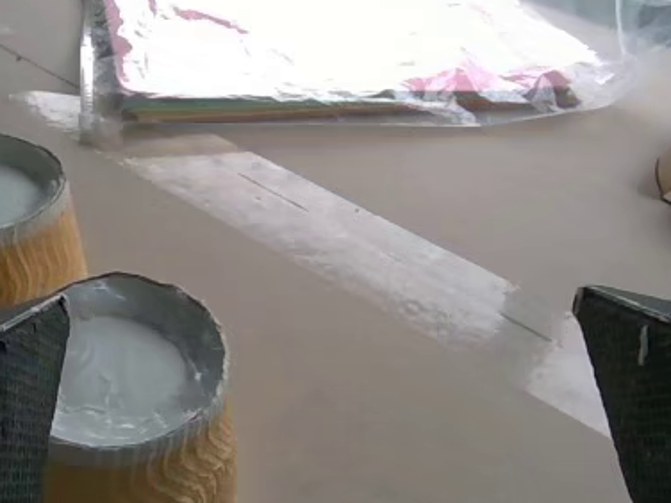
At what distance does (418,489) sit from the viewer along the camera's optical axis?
0.235 meters

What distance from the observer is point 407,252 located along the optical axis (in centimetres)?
32.9

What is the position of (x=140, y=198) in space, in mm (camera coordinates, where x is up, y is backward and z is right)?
(25, -322, -92)

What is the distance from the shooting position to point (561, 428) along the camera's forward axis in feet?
0.870

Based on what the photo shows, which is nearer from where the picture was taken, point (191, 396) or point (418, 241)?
point (191, 396)

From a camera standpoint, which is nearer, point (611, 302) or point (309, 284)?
point (611, 302)

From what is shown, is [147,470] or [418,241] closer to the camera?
[147,470]

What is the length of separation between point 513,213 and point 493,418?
135 millimetres

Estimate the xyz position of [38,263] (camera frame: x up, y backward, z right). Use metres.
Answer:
(-0.003, -0.195, -0.086)

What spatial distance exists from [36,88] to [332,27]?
0.193 meters

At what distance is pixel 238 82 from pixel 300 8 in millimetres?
118

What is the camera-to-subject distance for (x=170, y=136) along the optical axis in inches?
14.18

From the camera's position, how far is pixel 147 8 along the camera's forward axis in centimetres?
43.6

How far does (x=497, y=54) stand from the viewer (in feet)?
1.529

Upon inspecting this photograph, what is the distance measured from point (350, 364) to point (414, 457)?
4.4cm

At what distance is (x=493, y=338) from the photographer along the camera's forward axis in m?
0.296

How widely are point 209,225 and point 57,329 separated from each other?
8.86 inches

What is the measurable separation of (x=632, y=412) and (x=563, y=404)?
0.194m

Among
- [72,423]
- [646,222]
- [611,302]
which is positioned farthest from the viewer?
[646,222]

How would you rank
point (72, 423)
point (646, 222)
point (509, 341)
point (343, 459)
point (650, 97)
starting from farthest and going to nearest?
point (650, 97) → point (646, 222) → point (509, 341) → point (343, 459) → point (72, 423)

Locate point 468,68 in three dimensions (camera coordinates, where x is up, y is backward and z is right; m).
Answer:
(0.114, -0.447, 0.082)

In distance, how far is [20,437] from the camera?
80 mm

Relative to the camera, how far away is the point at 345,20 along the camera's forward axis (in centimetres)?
46.9
